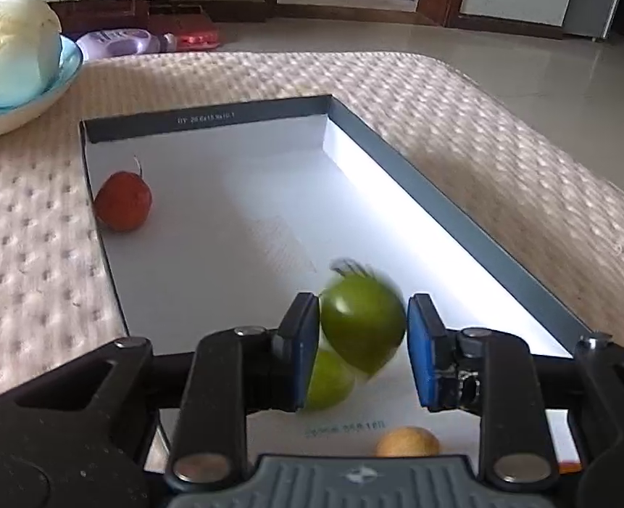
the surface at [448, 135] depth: 0.44 m
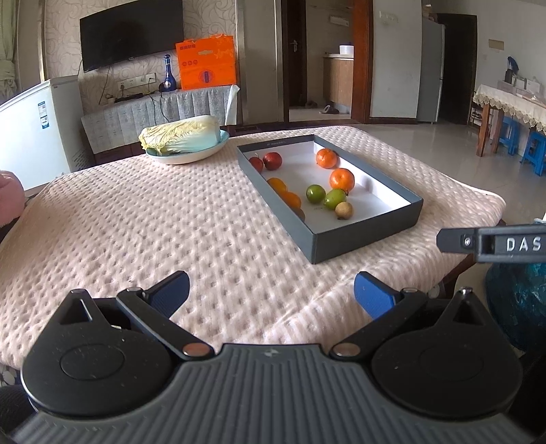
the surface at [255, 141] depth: 0.64 m
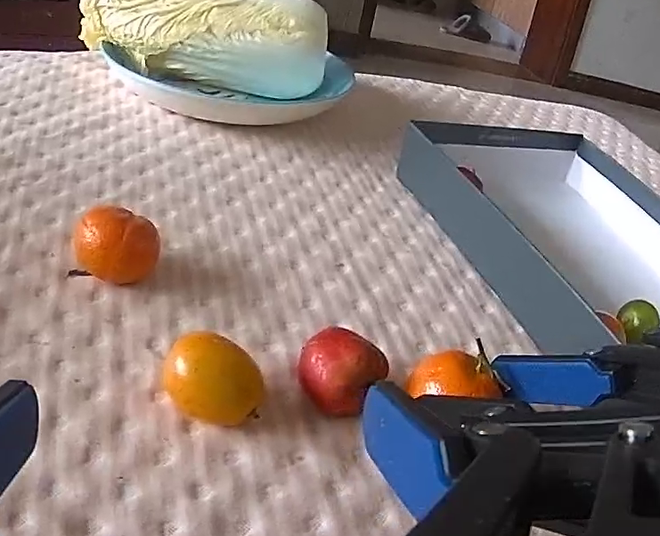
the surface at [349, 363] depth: 0.26 m
